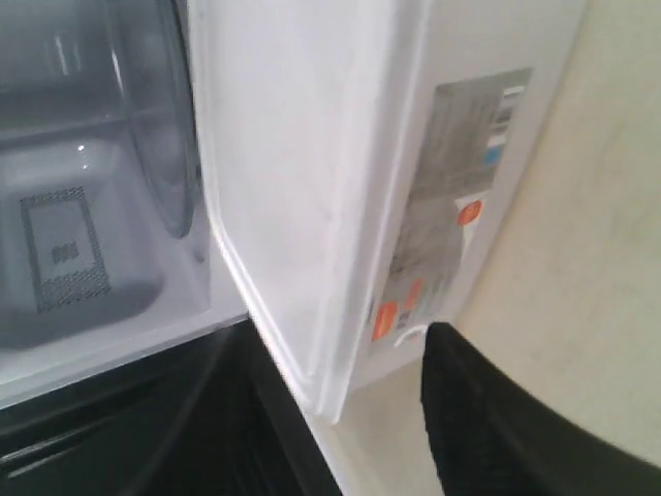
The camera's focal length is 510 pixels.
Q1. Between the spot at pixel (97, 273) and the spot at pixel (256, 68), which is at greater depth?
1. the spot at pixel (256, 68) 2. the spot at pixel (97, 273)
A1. 2

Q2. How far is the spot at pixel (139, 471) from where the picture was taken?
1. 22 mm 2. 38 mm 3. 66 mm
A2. 3

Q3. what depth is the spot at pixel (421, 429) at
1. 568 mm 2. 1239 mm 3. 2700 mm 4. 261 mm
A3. 4

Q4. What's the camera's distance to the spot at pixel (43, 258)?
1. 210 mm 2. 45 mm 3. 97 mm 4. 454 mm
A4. 4

